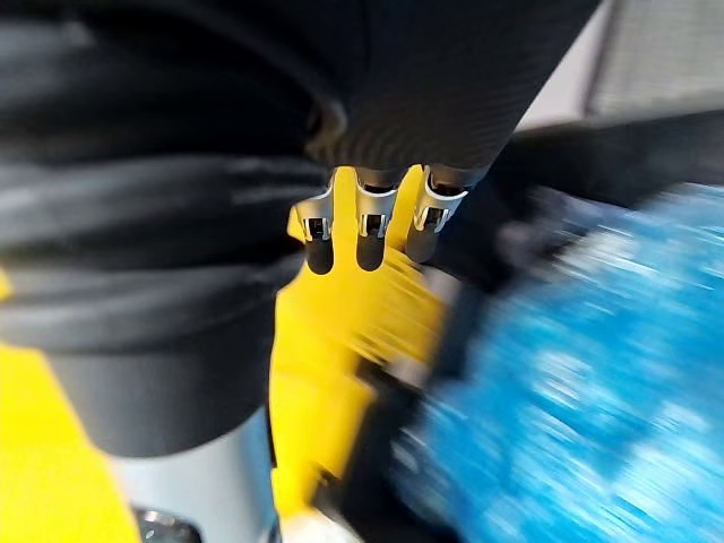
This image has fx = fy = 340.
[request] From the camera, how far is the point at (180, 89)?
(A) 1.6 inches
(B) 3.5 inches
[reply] A
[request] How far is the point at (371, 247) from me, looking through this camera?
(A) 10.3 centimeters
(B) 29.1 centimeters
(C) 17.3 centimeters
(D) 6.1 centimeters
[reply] C
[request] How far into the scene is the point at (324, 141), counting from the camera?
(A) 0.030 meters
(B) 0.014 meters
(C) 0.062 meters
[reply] C
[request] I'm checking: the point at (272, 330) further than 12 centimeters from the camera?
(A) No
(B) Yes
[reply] A
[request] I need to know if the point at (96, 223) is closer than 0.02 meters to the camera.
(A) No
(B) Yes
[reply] A
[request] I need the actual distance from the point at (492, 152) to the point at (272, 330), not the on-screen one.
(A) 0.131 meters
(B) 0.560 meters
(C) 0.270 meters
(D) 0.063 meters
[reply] D
